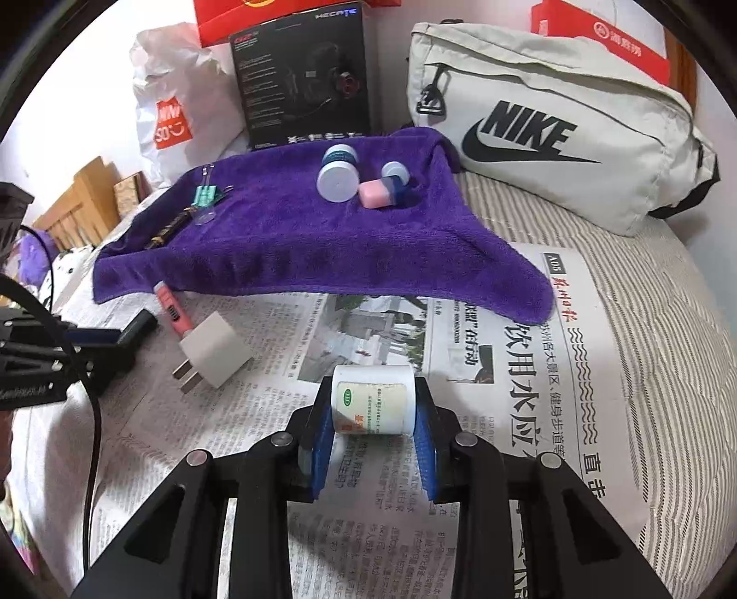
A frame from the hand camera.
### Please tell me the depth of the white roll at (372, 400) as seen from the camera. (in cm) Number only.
10.0

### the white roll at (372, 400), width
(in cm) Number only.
3.1

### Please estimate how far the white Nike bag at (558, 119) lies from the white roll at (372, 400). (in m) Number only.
0.283

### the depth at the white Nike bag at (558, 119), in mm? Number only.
175

